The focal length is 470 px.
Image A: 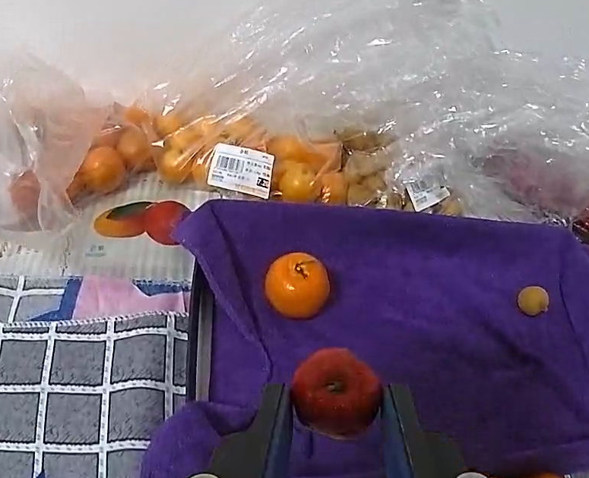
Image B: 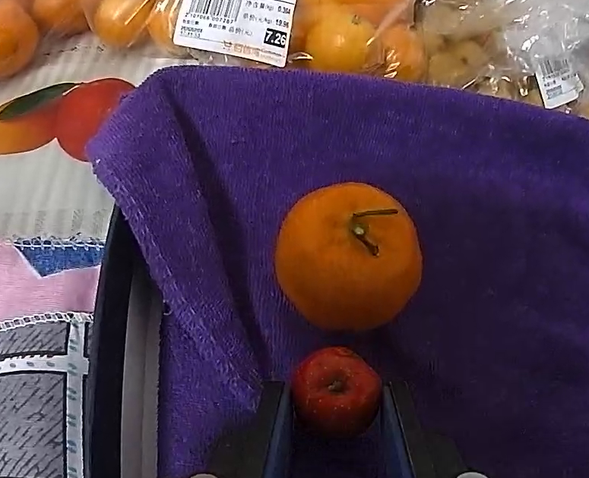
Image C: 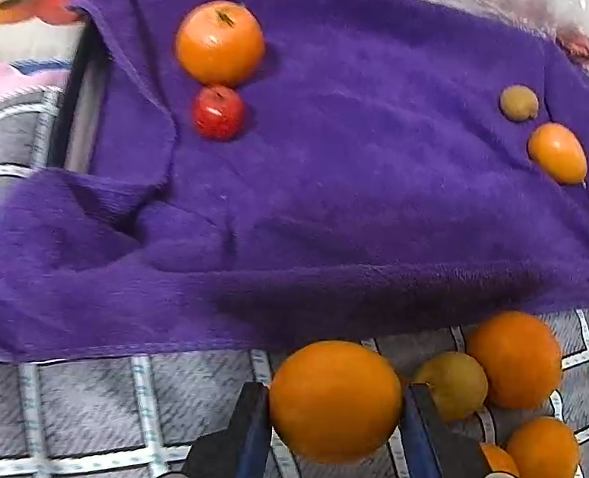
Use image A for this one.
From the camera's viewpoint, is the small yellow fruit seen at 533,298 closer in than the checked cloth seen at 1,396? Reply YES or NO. NO.
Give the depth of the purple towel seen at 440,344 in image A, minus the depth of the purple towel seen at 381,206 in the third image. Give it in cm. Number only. 10.2
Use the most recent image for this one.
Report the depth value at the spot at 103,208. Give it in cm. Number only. 15.7
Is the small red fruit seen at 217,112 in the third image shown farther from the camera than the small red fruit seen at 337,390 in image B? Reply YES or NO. YES.
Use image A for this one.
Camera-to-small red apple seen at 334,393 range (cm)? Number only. 11.1
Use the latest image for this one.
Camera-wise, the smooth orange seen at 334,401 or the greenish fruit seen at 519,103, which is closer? smooth orange
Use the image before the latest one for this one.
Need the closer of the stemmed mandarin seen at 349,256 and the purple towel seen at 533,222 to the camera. stemmed mandarin
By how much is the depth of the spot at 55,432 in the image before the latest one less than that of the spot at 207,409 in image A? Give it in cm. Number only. 11.8
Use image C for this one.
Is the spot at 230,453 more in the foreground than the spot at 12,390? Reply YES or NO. YES.
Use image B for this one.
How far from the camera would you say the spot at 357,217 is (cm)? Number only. 12.2
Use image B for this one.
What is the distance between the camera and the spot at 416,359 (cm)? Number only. 14.1
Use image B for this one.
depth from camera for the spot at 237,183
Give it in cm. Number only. 16.0
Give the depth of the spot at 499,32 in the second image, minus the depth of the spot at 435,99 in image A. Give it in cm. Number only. -18.6
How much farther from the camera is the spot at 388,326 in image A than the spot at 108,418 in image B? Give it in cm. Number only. 21.4
